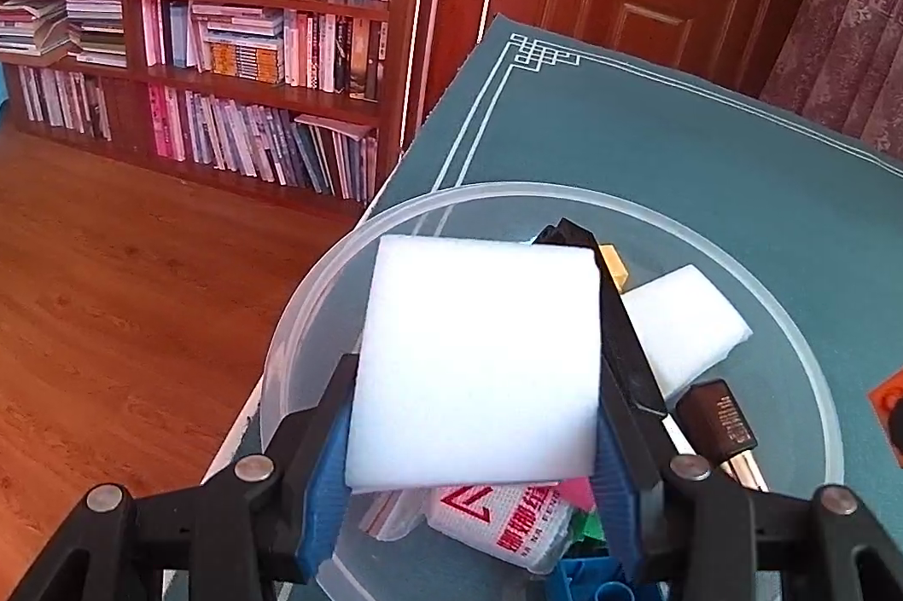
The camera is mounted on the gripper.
**Would it be a mistake to say the white foam sponge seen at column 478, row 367 is farther from the camera than the bookcase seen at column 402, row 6?**
Yes.

**With one ping from a sonar on the camera, would it pick up the echo off the white foam sponge before the one off the bookcase?**
Yes.

